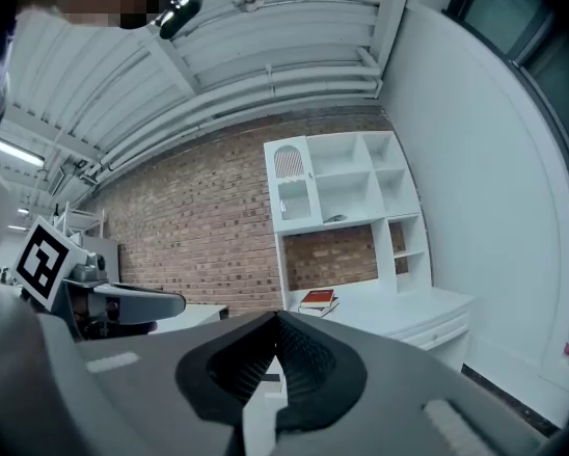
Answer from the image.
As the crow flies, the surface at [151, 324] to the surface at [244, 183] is one hundred thirty-four centimetres.
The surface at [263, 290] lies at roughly one hundred nineteen centimetres from the camera.
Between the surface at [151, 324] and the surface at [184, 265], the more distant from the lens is the surface at [184, 265].
